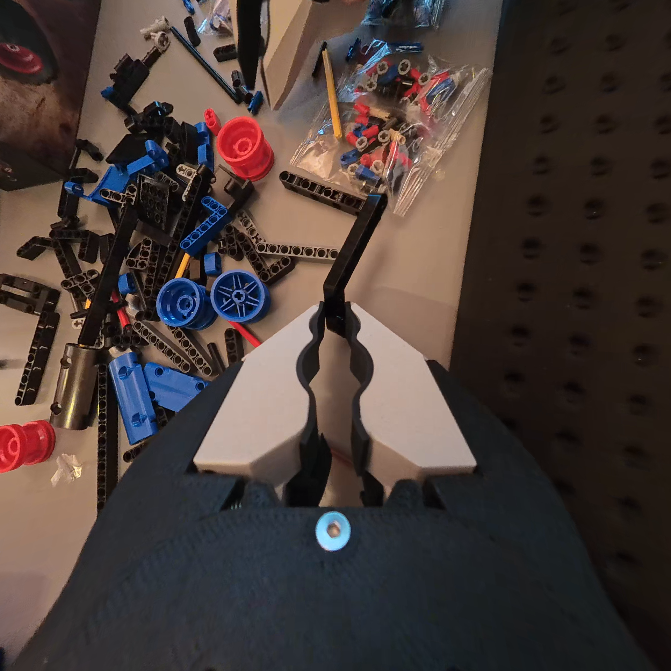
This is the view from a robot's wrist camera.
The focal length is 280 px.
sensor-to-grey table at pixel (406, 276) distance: 16.6 cm
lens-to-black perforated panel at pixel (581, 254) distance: 13.1 cm
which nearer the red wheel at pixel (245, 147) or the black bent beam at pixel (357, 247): The black bent beam
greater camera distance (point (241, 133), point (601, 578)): Point (241, 133)
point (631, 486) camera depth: 11.7 cm
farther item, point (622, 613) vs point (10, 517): Point (10, 517)
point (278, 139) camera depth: 19.4 cm
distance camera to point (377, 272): 17.0 cm
